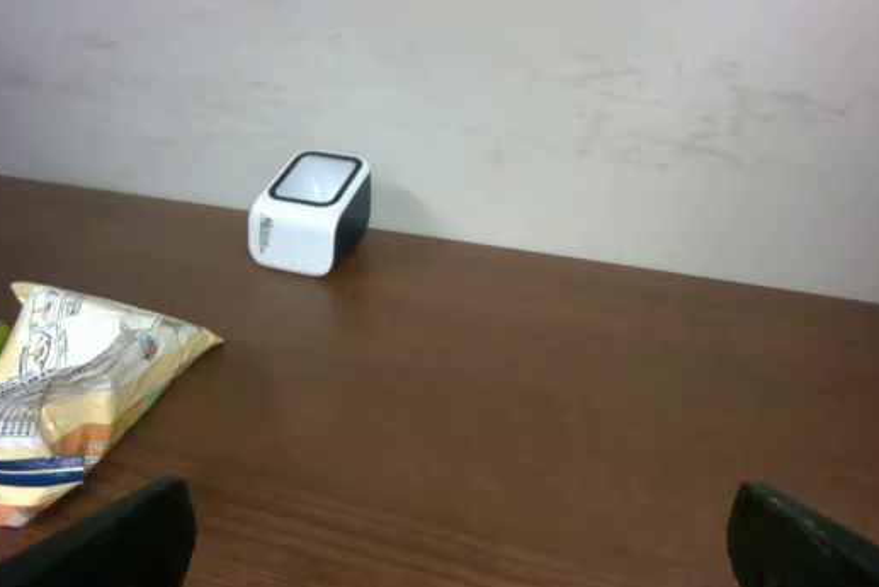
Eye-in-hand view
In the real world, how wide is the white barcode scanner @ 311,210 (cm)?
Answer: 11.9 centimeters wide.
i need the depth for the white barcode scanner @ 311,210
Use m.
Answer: 0.517 meters from the camera.
